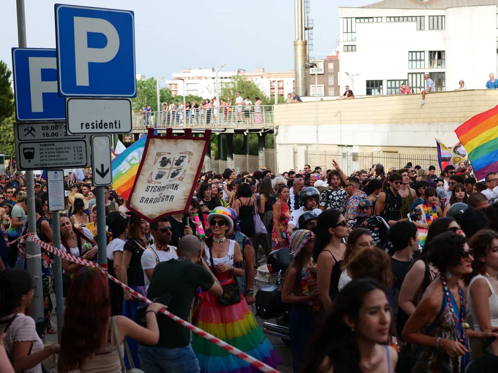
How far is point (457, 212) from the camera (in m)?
8.148
